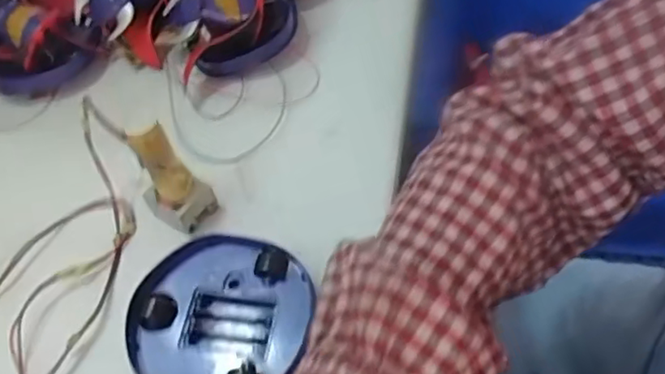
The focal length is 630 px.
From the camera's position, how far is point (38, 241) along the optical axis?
18.11 inches

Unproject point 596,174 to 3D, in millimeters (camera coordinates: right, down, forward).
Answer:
(132, -6, 312)

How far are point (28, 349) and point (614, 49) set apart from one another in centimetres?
38.3

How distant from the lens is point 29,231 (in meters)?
0.483

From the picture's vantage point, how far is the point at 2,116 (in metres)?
0.563

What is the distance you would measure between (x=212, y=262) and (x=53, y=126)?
237 millimetres

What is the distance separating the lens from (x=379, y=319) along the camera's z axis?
27.0cm

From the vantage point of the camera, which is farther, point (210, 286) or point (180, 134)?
point (180, 134)

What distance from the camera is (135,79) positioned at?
57.1 centimetres

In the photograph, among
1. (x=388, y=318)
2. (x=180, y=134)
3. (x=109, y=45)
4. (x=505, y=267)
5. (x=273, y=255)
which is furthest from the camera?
(x=109, y=45)

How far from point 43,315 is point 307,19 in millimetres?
333

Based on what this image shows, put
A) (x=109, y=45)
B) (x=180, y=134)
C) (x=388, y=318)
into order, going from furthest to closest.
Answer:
(x=109, y=45) > (x=180, y=134) > (x=388, y=318)

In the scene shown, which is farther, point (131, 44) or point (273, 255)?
point (131, 44)

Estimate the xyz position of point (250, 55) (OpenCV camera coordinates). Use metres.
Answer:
(-0.070, -0.113, 0.535)

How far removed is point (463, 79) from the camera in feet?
3.174

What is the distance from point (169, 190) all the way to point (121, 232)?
61 millimetres

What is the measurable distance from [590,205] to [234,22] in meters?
0.341

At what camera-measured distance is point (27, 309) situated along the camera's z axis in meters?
0.417

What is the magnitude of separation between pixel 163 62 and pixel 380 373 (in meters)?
0.418

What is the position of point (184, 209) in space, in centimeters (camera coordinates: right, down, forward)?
(-10.2, 1.5, 43.4)

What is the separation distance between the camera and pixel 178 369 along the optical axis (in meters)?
0.373

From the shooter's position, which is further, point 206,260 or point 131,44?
point 131,44

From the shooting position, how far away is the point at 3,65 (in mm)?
551
